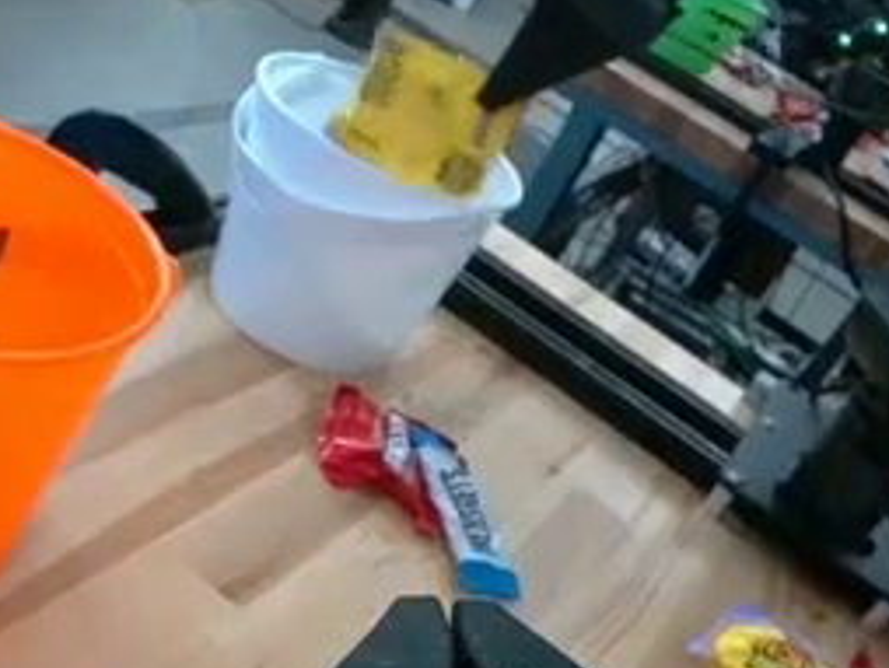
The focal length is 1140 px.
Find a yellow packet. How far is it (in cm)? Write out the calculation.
Position in the image: (421, 131)
Opposite edges: (363, 80), (499, 153)
Apparent size = √((499 - 363)² + (153 - 80)²) = 154 px
Physical size ≈ 7.4 cm
Distance from the camera = focal length · physical size / apparent size = 1140 · 7.4 / 154 = 54.8 cm
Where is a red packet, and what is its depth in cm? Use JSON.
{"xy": [365, 456], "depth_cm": 52.4}
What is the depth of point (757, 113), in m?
1.712
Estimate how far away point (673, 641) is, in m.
0.534
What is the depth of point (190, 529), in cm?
45.3
